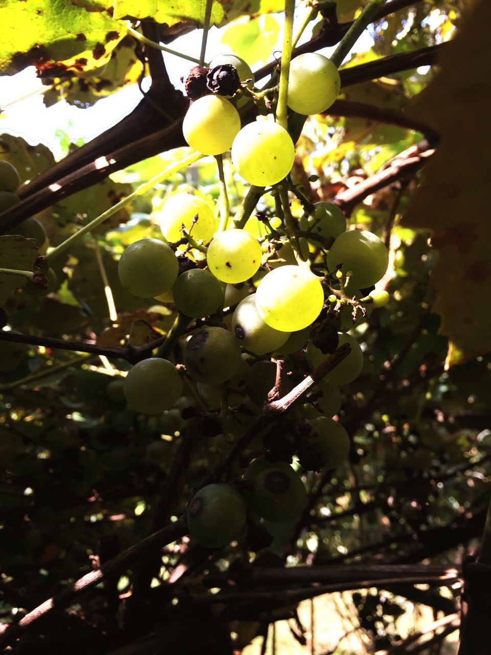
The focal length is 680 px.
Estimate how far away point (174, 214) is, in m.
0.199
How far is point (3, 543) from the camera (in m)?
0.274
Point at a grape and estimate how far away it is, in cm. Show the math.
Location: (289, 298)
Endpoints: (257, 310), (321, 286)
Size in the image = √((321 − 257)² + (310 − 286)²) = 68 px
True size ≈ 1.6 cm
Depth = focal length × true size / size in the image = 680 × 1.6 / 68 = 16.0 cm
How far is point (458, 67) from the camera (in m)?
0.114
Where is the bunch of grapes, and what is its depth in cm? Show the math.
Location: (254, 309)
Endpoints: (247, 65), (247, 533)
Size in the image = 533 − 65 = 468 px
True size ≈ 12.3 cm
Depth = focal length × true size / size in the image = 680 × 12.3 / 468 = 17.9 cm
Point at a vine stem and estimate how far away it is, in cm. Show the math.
Location: (123, 204)
Endpoints: (16, 271), (200, 153)
Size in the image = √((200 − 16)² + (271 − 153)²) = 219 px
True size ≈ 6.5 cm
Depth = focal length × true size / size in the image = 680 × 6.5 / 219 = 20.2 cm
